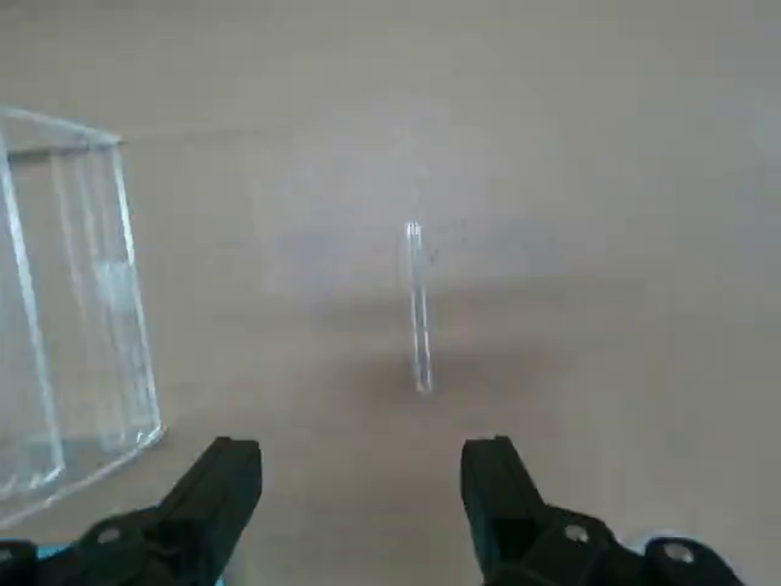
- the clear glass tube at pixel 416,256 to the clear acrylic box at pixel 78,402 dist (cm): 40.1
